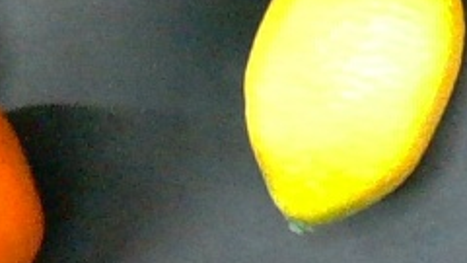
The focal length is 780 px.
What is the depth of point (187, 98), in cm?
26.6
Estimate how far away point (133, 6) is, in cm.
27.7
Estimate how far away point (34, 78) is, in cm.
28.7
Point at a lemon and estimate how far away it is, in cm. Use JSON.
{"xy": [357, 47], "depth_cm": 19.9}
